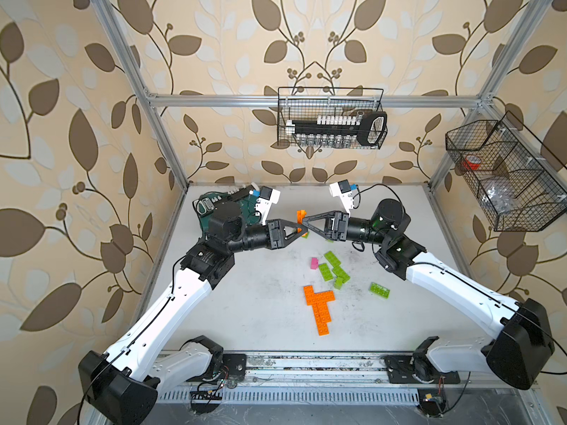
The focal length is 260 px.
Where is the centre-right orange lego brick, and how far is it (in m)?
(324, 314), 0.845 m
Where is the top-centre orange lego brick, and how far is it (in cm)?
(320, 297), 87.4 cm
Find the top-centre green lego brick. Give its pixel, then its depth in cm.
(330, 256), 99.3 cm
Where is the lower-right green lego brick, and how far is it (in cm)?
(380, 290), 90.4 cm
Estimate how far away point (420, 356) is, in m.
0.664
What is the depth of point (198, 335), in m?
0.684
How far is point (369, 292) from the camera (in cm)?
90.1
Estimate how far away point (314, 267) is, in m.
0.958
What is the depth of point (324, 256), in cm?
99.4
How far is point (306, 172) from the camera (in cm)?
121.3
